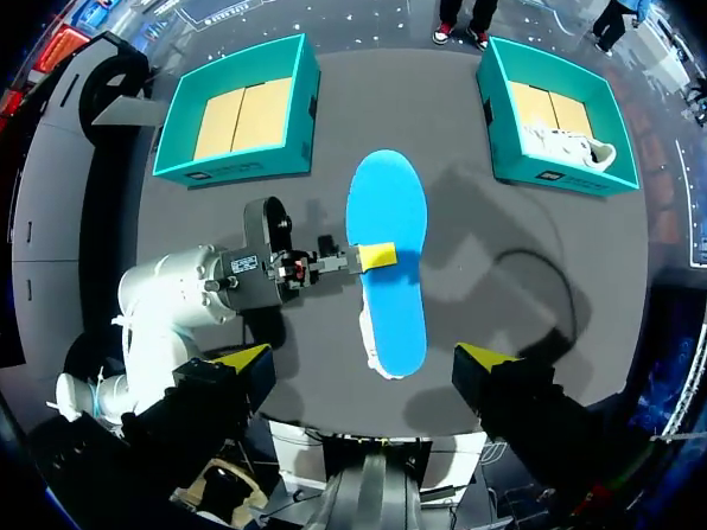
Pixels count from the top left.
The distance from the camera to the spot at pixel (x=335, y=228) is 20.0 inches.
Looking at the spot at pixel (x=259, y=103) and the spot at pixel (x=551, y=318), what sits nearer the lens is the spot at pixel (x=551, y=318).
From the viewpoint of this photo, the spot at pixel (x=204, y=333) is 22.6 inches away.
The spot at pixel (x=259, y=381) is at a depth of 3.4 inches.
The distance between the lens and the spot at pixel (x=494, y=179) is 17.7 inches.
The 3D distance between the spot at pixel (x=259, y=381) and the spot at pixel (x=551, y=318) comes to 23.9 inches.
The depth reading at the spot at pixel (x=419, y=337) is 10.3 inches.
